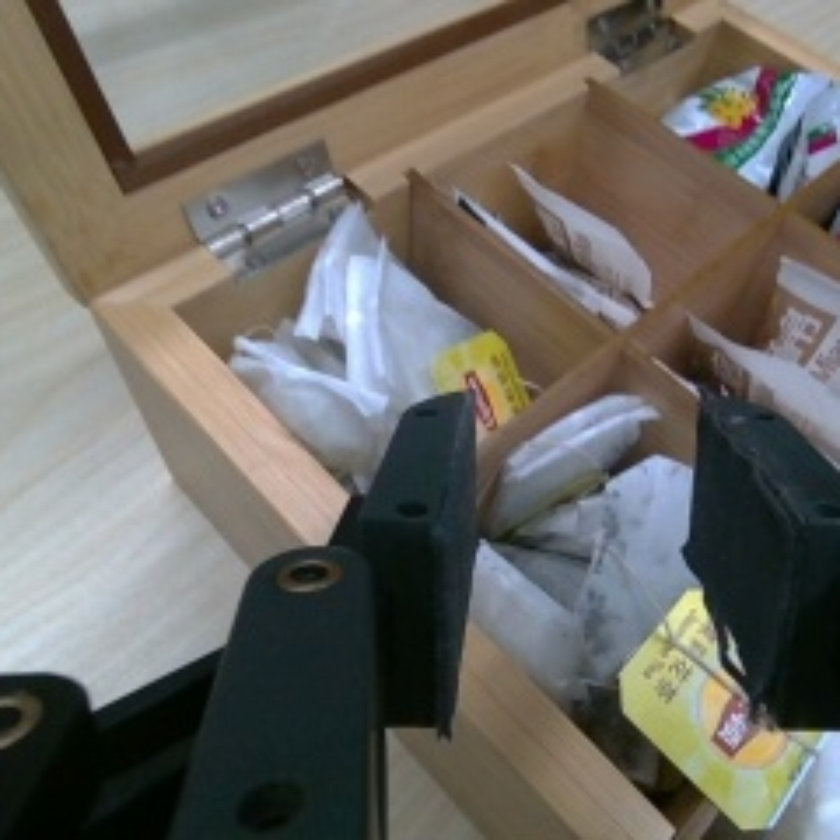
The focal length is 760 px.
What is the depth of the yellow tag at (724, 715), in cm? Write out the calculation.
True size ≈ 3.3 cm
Endpoints: (648, 639), (796, 787)
Size in pixels = √((796 − 648)² + (787 − 639)²) = 209 px
Depth = focal length × true size ÷ size in pixels = 760 × 3.3 ÷ 209 = 12.0 cm
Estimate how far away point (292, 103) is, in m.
0.175
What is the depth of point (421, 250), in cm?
20.1
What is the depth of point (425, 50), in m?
0.196
